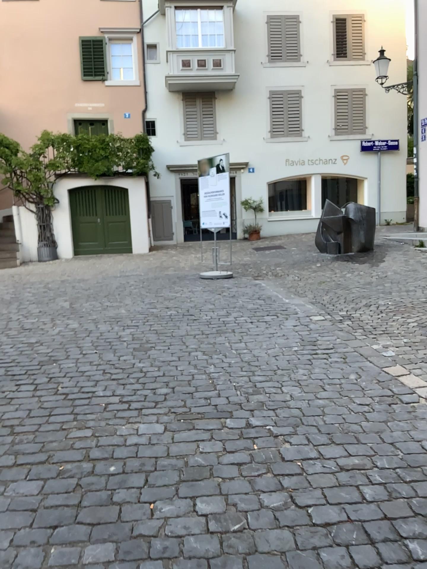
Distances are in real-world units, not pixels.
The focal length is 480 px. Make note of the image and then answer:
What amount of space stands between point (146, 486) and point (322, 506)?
0.80 meters

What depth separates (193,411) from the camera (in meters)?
3.03

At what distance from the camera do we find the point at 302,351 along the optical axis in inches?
164

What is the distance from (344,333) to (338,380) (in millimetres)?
1280

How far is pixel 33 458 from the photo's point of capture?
2.51 meters

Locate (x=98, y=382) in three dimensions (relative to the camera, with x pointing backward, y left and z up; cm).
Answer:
(-359, 86, -78)

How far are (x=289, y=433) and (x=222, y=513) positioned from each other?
80cm

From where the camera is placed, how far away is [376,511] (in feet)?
6.59

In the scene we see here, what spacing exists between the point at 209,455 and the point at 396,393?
1442 mm

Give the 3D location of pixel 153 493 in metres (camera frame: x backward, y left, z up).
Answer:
(-2.16, 0.27, -0.98)

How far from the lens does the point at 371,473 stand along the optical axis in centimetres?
229

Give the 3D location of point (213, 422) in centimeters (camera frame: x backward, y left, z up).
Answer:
(-286, -1, -86)

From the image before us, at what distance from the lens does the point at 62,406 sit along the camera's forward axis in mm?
3154

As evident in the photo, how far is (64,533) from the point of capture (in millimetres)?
1911

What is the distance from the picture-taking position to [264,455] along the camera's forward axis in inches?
97.0

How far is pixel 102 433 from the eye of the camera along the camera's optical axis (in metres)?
2.76
